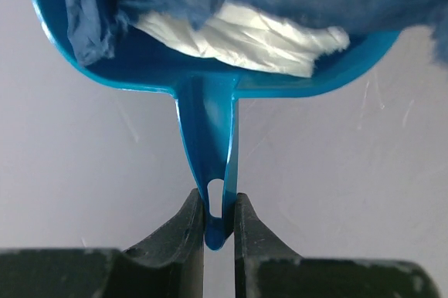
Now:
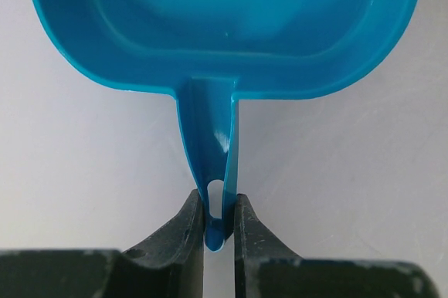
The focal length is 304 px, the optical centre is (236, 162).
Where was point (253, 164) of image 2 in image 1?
hidden
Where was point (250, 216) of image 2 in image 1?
on the gripper
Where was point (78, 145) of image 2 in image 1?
[26, 98]
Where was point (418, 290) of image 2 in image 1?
on the gripper
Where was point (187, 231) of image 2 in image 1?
on the gripper
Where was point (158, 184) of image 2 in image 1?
[106, 145]
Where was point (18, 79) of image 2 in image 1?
out of view
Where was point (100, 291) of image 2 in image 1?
on the gripper
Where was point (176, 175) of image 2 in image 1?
[124, 140]
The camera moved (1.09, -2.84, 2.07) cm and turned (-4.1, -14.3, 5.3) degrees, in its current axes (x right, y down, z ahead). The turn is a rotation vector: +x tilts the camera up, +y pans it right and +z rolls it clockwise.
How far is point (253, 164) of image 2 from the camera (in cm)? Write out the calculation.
Match in image 1: hidden, so can't triangulate
Estimated depth ≈ 16.3 cm
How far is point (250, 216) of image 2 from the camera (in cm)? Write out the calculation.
Match in image 1: it moves with the camera, so can't triangulate
Estimated depth ≈ 10.9 cm
